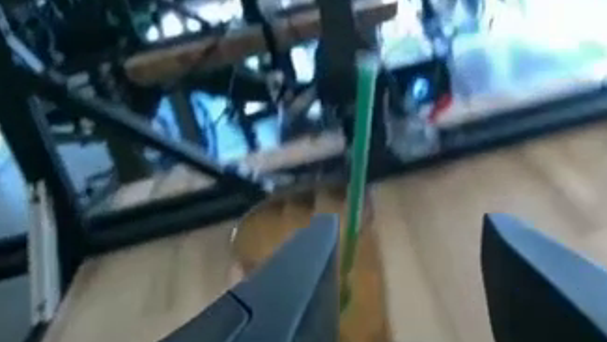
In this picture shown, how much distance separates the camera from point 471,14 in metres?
4.22

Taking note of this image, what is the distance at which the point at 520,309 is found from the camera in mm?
87

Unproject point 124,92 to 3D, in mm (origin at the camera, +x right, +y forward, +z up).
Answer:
(-513, 1819, 230)

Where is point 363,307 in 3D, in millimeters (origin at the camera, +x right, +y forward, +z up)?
(36, 362, -80)

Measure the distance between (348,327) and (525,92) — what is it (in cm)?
57.2

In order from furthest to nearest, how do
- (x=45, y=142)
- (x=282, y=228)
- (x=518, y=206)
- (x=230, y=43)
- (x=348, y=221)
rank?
(x=230, y=43) → (x=45, y=142) → (x=518, y=206) → (x=282, y=228) → (x=348, y=221)

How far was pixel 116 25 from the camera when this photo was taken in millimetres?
2004

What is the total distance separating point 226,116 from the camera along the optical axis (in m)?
1.85

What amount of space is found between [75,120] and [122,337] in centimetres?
24.0

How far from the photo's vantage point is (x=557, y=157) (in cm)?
66.4

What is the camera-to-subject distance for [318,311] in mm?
79

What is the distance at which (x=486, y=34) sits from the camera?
3.89 metres

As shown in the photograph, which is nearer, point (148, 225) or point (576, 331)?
point (576, 331)

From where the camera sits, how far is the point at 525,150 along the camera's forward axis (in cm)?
70.1

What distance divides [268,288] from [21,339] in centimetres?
63.9

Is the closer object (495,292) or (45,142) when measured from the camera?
(495,292)

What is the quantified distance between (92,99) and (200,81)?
1.09 meters

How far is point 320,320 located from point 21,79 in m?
0.65

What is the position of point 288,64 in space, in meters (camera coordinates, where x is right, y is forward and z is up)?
(-0.037, 1.692, 0.296)

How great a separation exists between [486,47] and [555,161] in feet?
10.52

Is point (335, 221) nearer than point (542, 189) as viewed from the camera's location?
Yes

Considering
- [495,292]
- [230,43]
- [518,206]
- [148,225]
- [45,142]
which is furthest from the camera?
[230,43]

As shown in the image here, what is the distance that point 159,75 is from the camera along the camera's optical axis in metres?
1.72
